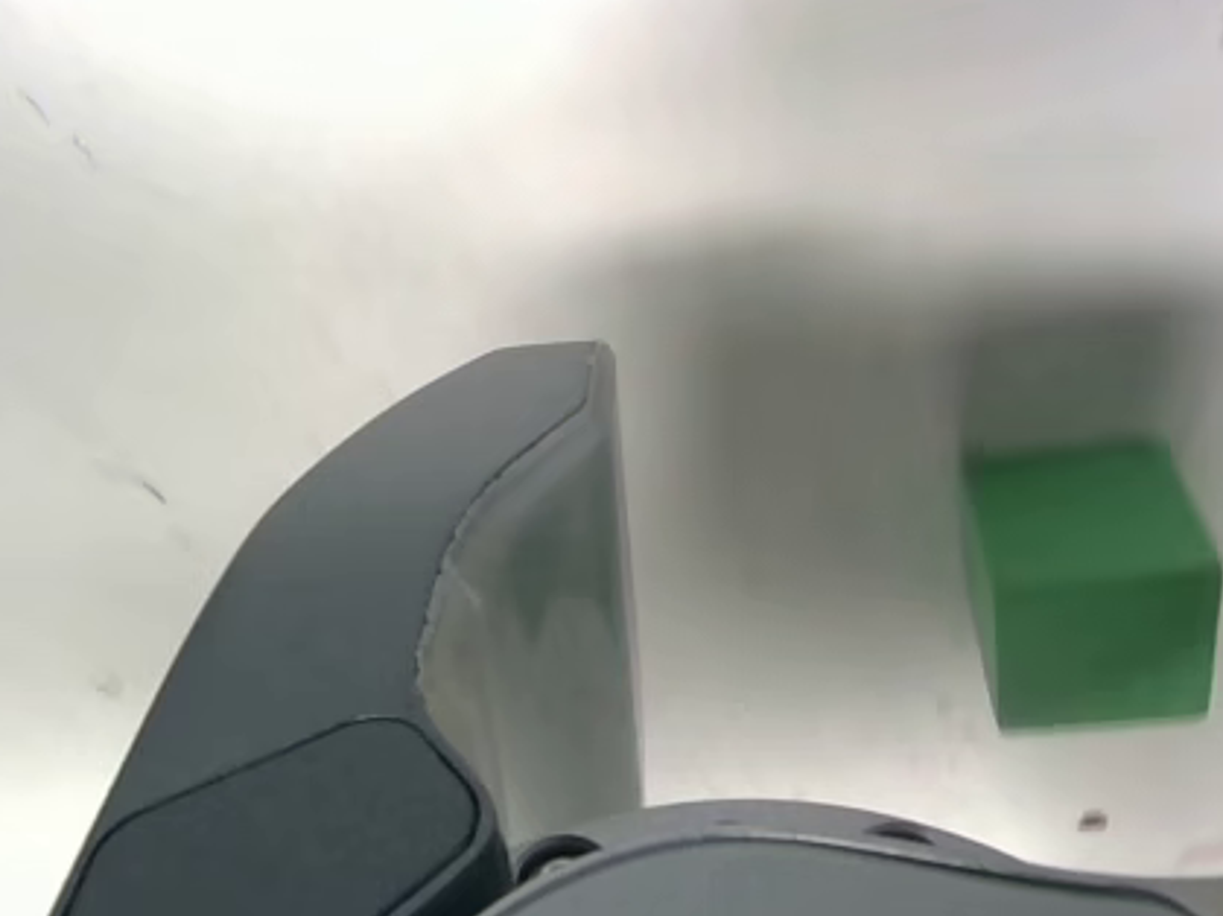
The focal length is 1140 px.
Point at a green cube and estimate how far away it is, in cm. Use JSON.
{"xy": [1093, 584], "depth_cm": 20.4}
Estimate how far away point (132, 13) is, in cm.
19.5
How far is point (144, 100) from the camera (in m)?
0.205
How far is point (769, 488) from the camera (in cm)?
24.4
